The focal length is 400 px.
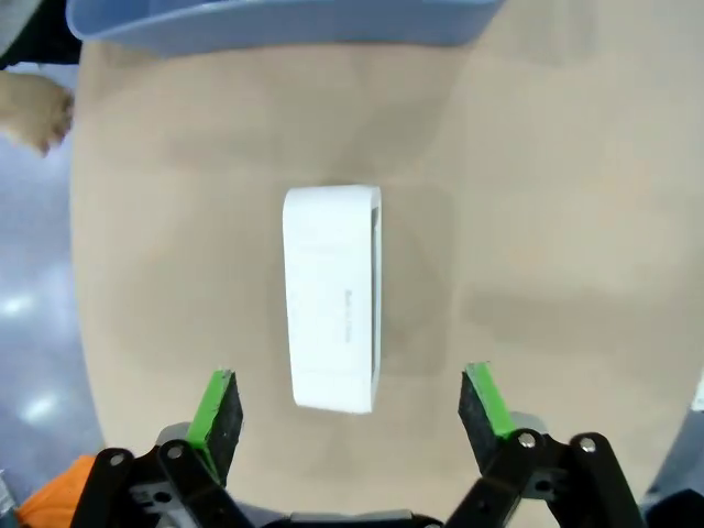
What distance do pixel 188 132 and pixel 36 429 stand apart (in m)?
2.484

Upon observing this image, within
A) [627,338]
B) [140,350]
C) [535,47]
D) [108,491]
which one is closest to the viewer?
[108,491]

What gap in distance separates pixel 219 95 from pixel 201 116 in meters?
0.021

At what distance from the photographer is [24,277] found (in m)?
1.445

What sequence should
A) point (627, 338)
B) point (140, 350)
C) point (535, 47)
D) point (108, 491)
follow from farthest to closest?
point (140, 350) > point (627, 338) > point (535, 47) > point (108, 491)

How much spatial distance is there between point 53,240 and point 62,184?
25.0 centimetres

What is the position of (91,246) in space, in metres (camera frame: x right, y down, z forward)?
(-0.235, -0.021, 0.308)

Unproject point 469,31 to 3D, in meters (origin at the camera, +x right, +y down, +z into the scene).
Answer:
(0.069, -0.140, 0.198)

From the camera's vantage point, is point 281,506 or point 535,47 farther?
point 281,506

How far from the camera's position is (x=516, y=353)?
27.8 centimetres

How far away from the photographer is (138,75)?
267 mm

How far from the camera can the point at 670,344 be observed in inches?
10.14

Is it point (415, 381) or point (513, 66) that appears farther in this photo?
point (415, 381)

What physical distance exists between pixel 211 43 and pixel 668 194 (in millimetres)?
351

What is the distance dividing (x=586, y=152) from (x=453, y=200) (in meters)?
0.105

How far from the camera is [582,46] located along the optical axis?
220 mm

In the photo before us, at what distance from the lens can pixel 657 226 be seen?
0.240m

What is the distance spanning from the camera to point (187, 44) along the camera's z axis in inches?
8.92

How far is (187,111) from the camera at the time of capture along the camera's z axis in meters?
0.269

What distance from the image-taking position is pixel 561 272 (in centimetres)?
26.0

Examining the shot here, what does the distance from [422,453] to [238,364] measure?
6.71 inches

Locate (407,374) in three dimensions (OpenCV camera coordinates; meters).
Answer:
(0.042, 0.079, 0.292)

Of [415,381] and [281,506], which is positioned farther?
[281,506]
